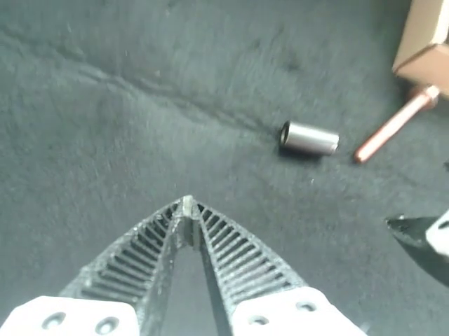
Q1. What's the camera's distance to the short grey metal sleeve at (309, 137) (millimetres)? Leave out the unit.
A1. 200

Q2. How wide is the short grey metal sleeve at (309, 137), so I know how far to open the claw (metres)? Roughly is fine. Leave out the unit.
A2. 0.02

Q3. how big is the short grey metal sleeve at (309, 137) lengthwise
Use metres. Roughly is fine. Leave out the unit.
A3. 0.04

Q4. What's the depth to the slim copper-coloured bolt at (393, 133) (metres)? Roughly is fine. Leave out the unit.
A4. 0.21

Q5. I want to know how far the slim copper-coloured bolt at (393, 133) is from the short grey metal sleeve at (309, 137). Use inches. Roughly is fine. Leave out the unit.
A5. 2

